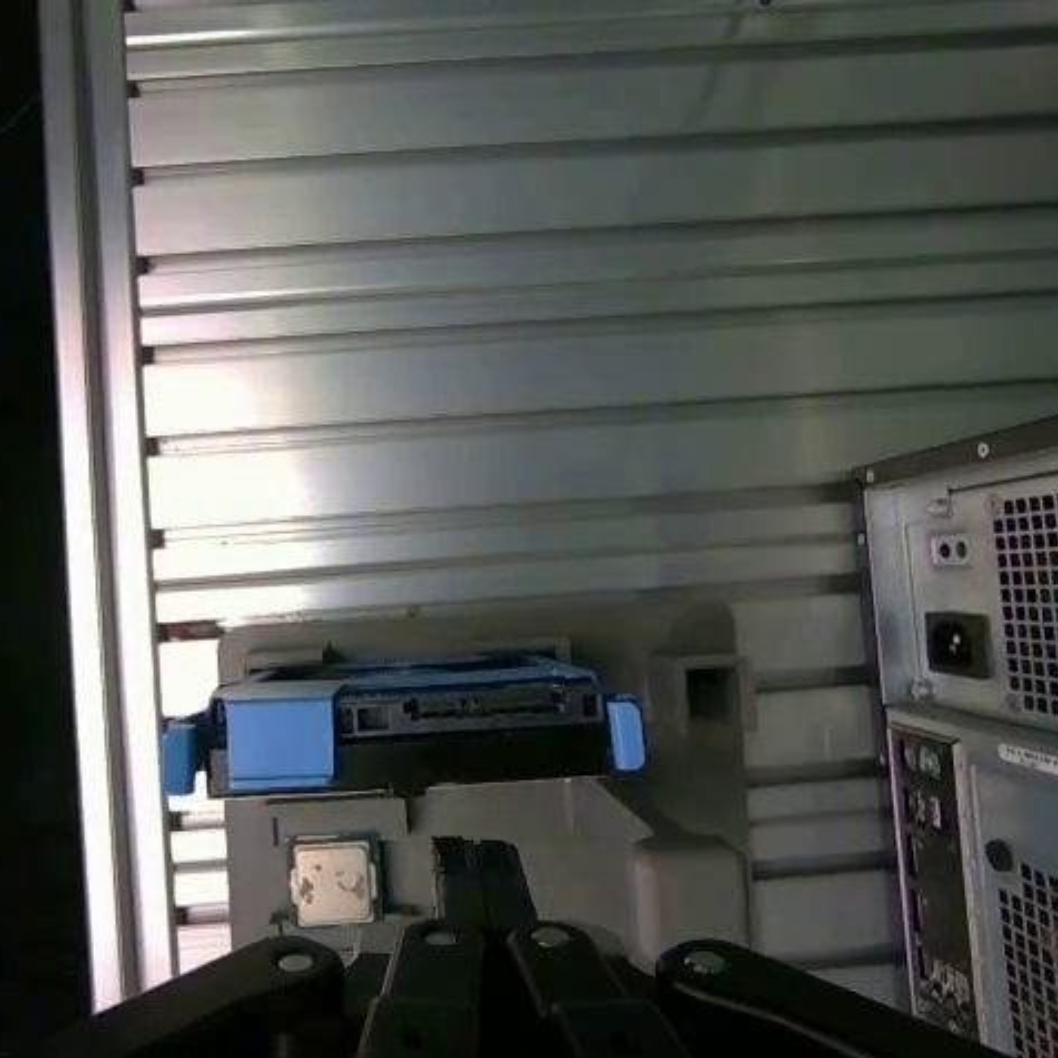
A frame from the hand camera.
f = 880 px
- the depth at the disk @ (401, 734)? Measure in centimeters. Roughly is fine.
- 22cm
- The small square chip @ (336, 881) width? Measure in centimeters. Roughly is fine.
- 4cm
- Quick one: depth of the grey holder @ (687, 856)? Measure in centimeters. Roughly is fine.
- 23cm
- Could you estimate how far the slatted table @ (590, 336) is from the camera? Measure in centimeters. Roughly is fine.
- 38cm
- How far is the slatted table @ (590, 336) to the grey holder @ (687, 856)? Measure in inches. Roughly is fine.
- 9in
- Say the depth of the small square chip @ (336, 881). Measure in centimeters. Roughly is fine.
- 35cm
